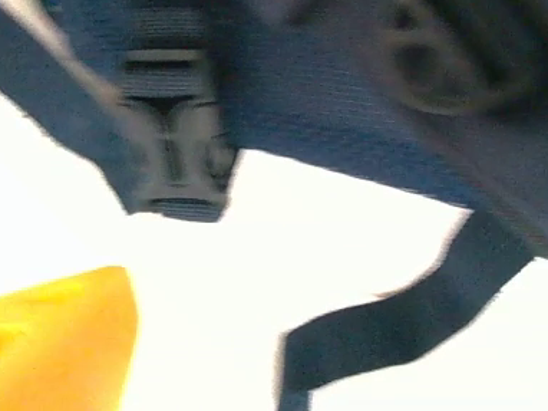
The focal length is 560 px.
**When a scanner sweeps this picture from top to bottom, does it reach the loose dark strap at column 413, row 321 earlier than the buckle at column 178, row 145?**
no

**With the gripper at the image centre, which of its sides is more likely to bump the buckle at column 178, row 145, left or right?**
left

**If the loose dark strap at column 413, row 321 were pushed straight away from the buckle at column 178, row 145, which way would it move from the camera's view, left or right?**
right

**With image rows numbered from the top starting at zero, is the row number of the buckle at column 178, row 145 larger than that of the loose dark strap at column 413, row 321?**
no

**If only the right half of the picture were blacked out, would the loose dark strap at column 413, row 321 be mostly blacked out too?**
yes

